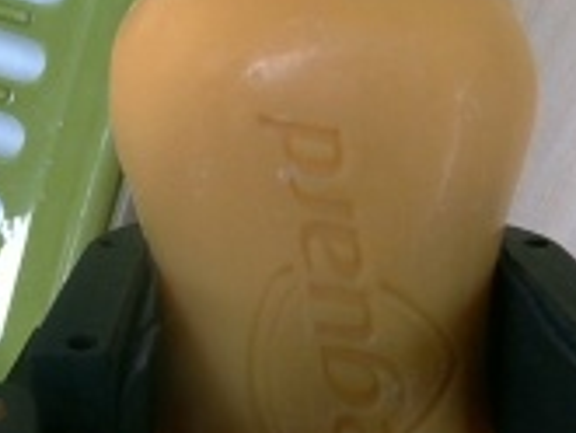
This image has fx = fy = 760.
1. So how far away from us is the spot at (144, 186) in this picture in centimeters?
8.7
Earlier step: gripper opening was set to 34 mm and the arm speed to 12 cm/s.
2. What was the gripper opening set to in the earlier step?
The gripper opening was set to 34 mm.
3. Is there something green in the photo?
Yes, there is.
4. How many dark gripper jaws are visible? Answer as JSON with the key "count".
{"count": 2}
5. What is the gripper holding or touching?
An orange bar of soap.
